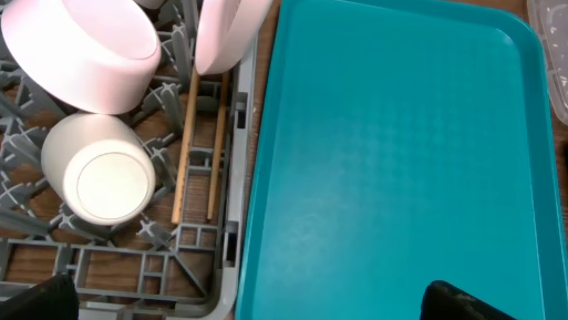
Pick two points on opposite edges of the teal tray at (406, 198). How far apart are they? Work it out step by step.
Real span ≈ 30.9 cm
Edge pixels: (255, 172), (556, 172)
Apparent span = 556 - 255 = 301 px
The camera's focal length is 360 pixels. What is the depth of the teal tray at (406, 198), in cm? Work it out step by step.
Depth = focal length × real span / apparent span = 360 × 30.9 / 301 = 37.0 cm
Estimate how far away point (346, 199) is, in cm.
35.1
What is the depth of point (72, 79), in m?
0.251
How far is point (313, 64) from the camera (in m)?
0.393
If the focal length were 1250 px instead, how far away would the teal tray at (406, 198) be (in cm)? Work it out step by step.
Depth = focal length × real span / apparent span = 1250 × 30.9 / 301 = 128.3 cm
